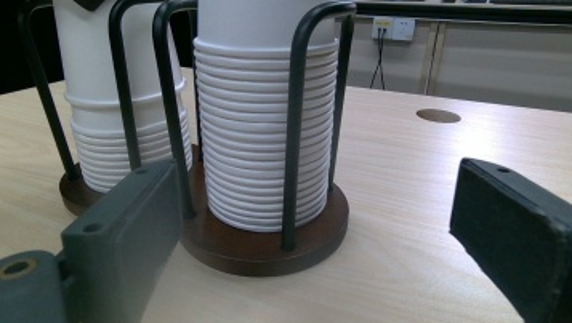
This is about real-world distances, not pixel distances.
Report the point-to-point distance between the spot at pixel (185, 319) and the spot at pixel (143, 56).
14.5 centimetres

Based on this photo, what's the distance between the spot at pixel (473, 31) and the spot at pixel (234, 235)?
153.0 centimetres

Please tell me the depth of the spot at pixel (143, 56) as seen from the camera.
20.2 centimetres

Distance from camera: which is greater, the spot at pixel (473, 31) or the spot at pixel (446, 280)?
The spot at pixel (473, 31)

